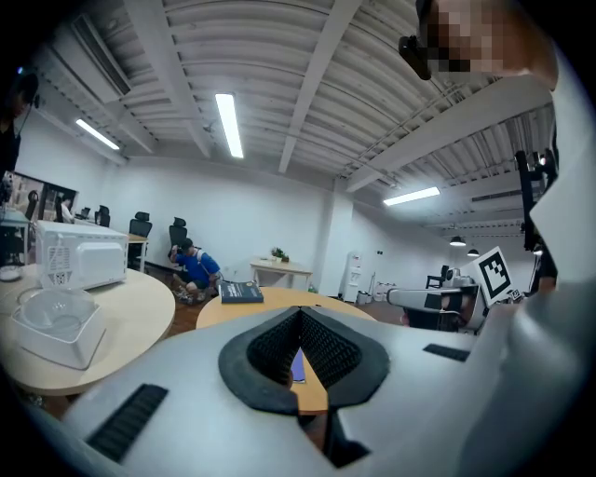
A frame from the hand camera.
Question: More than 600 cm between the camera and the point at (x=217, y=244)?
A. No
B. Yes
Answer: A

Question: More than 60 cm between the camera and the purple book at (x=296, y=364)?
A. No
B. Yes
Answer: A

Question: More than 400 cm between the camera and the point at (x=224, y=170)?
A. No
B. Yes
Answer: A

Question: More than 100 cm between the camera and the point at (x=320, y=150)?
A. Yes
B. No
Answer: A

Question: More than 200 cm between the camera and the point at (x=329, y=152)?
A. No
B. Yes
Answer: B

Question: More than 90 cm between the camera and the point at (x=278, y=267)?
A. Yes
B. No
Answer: A

